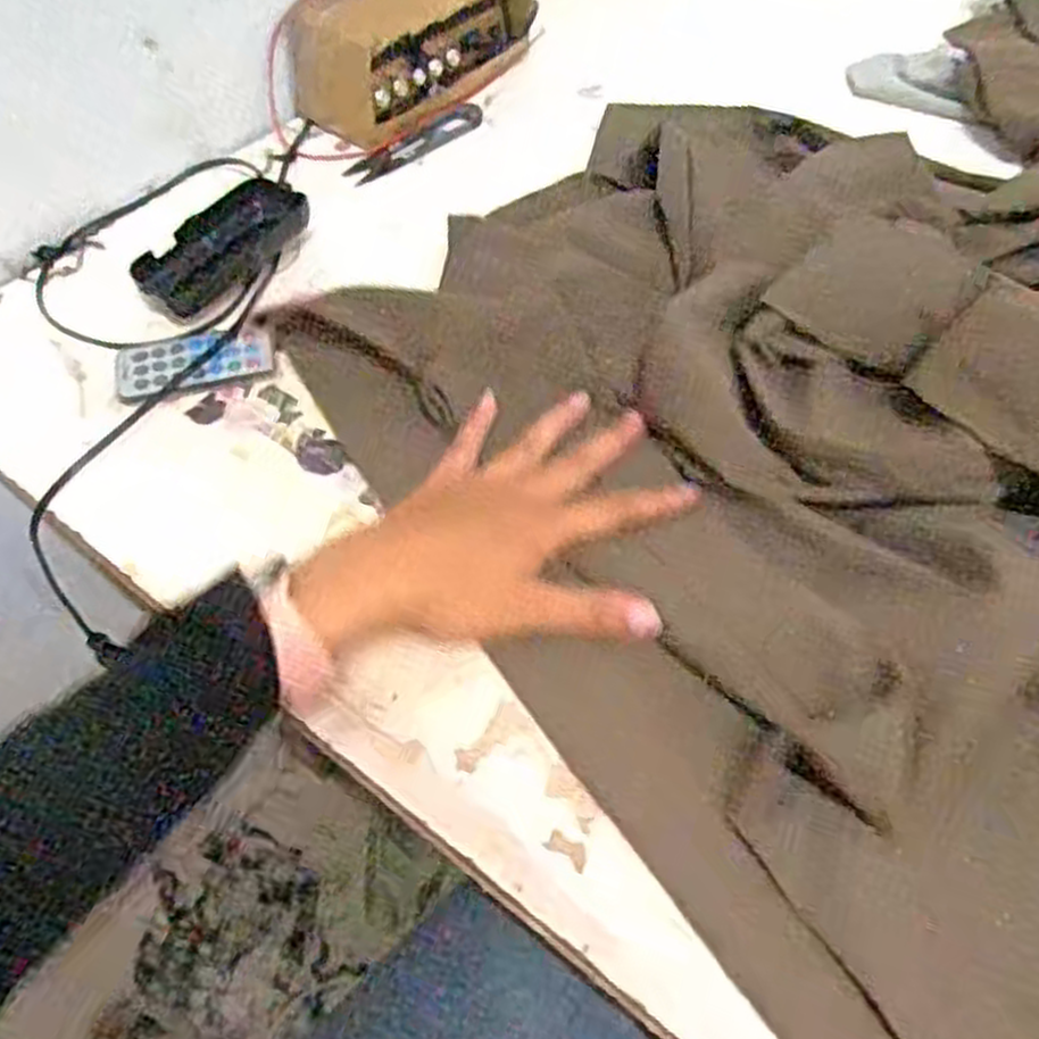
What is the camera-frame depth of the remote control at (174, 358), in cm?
49.0
